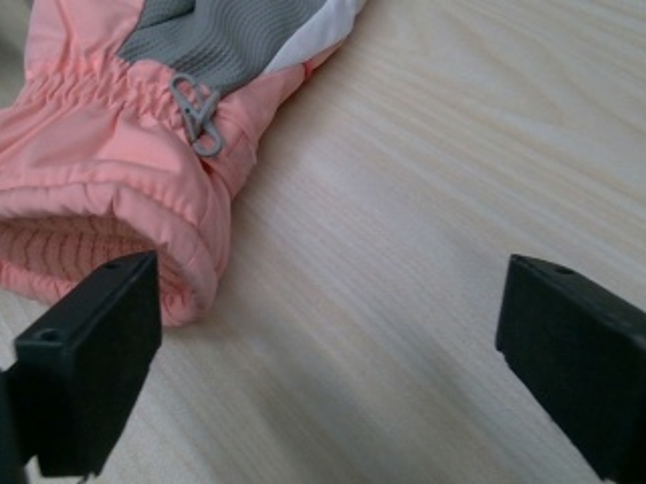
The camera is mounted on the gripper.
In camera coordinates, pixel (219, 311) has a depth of 14 centimeters.
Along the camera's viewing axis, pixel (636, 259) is 14 centimeters out.
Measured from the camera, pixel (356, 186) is 15 centimeters away.
